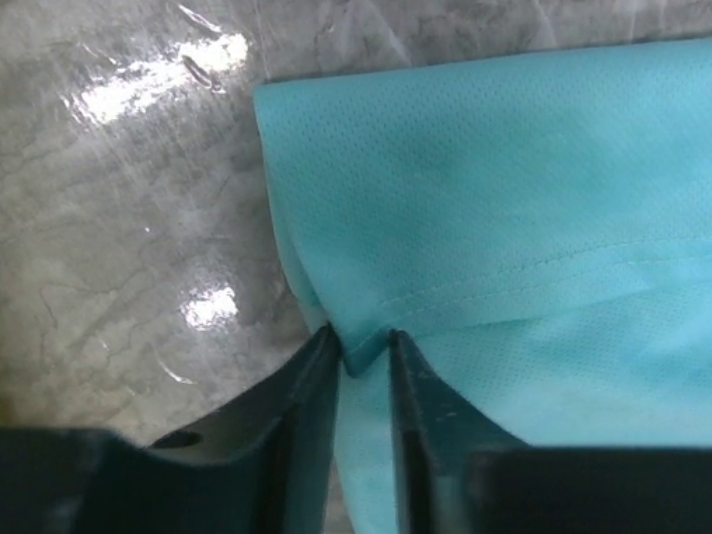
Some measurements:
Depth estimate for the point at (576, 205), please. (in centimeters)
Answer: 14.1 centimeters
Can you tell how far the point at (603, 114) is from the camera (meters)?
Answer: 0.127 meters
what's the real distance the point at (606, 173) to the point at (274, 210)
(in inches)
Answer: 3.3 inches
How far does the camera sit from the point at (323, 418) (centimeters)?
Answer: 11.0 centimeters
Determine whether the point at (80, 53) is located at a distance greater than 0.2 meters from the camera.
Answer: no
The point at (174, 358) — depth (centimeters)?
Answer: 15.5 centimeters
